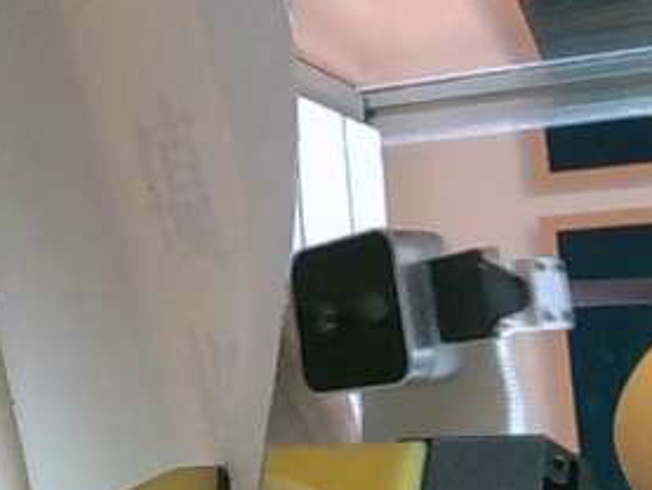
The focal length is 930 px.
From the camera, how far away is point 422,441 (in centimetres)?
17.3

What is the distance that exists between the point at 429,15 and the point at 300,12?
0.080 metres

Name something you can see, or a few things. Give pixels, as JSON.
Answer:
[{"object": "white open book", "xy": [50, 85]}]

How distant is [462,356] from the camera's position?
0.254m

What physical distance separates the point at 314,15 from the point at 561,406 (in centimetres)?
39.3

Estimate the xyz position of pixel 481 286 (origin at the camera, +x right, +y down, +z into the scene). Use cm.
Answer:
(4.0, 1.0, 25.5)

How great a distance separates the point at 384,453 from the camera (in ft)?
0.553

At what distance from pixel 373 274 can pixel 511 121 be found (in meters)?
0.483

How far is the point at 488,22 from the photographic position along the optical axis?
520 millimetres

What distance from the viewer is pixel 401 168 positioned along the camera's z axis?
0.737m

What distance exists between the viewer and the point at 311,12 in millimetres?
442

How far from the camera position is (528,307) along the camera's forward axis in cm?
27.3

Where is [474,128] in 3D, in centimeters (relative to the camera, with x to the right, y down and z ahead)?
(10.9, -8.8, 71.2)

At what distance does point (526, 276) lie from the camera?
0.275 m
